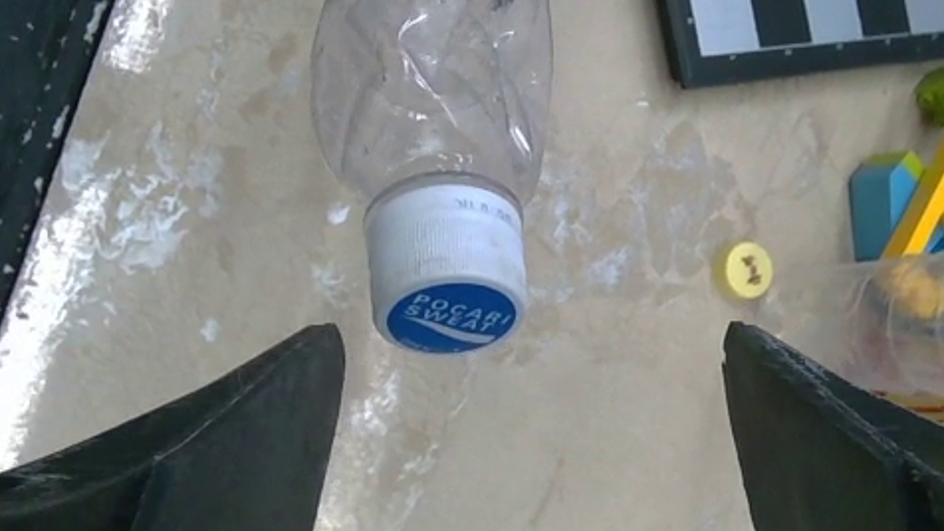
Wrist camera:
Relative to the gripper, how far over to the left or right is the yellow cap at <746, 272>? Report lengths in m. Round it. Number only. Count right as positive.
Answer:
+0.11
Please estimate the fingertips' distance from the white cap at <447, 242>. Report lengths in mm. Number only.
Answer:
26
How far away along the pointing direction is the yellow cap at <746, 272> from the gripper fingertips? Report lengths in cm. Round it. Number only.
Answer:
16
